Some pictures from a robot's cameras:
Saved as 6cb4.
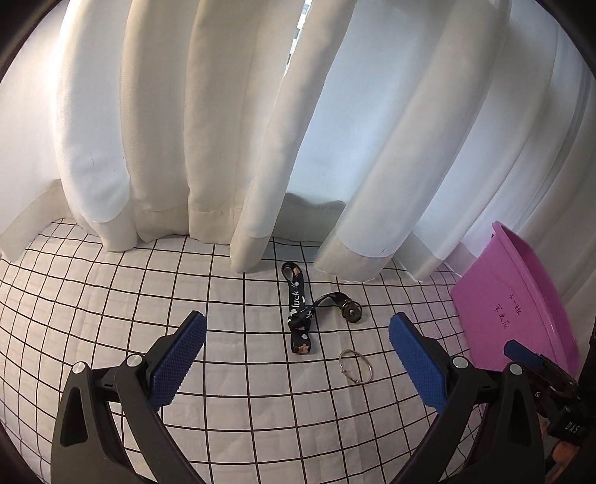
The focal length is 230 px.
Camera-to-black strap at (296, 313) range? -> ~272 millimetres
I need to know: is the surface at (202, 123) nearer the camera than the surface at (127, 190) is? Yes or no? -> yes
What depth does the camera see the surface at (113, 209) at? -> ~216 millimetres
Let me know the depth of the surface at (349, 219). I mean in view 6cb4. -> ~282 millimetres
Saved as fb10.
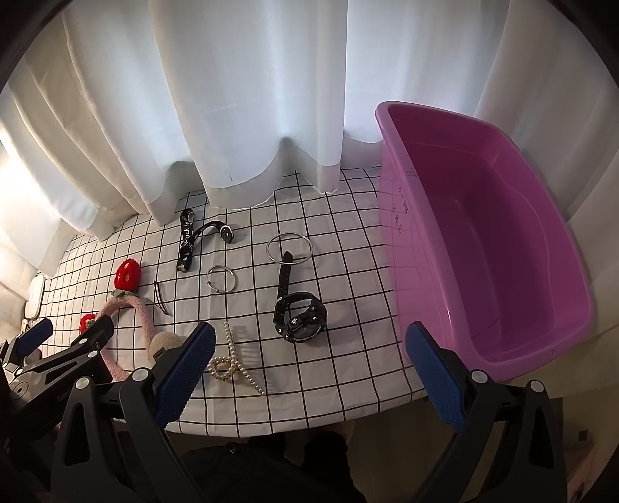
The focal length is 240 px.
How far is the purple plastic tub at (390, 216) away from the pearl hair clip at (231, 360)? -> ~292 millimetres
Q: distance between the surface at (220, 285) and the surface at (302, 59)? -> ~352 millimetres
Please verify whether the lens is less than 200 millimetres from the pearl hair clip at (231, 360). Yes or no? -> no
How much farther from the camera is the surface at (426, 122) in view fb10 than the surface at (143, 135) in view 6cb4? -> 107 millimetres
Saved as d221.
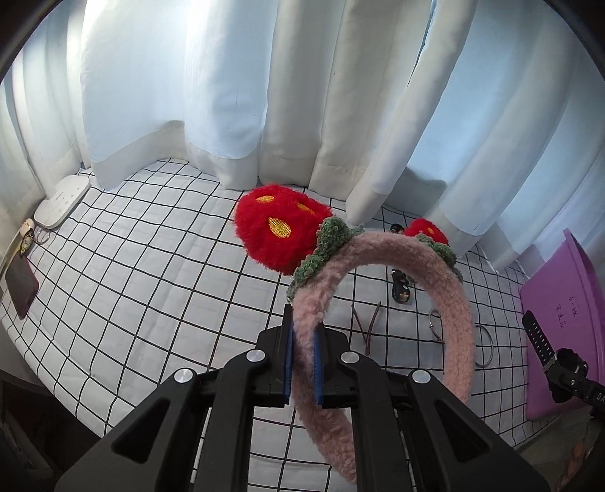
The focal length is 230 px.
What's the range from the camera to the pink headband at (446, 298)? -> ~149 millimetres
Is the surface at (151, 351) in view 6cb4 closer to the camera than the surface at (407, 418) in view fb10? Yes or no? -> yes
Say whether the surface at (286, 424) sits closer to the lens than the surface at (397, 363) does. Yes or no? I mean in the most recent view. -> yes
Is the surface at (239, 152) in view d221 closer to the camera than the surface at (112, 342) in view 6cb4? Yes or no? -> no
